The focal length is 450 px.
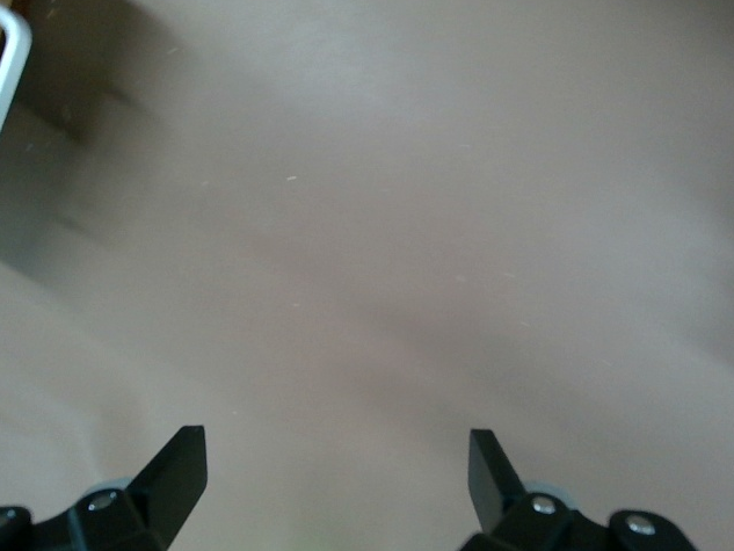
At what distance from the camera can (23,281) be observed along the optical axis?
57.4 cm

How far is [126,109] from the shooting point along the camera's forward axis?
0.510 metres

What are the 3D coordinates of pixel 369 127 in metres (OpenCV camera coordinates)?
(0.003, -0.160, 0.483)

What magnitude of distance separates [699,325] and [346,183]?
42.0 cm

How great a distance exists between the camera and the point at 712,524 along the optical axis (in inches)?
20.92

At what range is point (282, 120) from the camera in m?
0.493

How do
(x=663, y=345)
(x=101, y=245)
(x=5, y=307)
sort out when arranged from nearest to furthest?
(x=663, y=345)
(x=101, y=245)
(x=5, y=307)

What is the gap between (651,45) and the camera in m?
0.435

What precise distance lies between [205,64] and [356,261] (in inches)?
10.71

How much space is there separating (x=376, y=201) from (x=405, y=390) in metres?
0.229

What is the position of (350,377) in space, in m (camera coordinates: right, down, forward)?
(-0.020, 0.125, 0.548)

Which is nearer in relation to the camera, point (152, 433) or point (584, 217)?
point (584, 217)

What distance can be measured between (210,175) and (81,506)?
1.458ft

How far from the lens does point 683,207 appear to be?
1.515 feet

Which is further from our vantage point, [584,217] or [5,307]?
[5,307]

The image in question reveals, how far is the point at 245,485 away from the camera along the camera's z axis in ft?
1.972

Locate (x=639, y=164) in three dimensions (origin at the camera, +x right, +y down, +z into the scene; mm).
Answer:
(282, -115, 458)

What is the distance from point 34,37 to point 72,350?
1.232 ft

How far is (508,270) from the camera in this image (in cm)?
49.8

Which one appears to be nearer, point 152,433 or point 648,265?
point 648,265

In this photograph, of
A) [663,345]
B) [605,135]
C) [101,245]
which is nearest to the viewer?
[605,135]

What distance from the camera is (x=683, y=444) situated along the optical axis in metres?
0.515

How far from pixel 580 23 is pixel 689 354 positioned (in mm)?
373
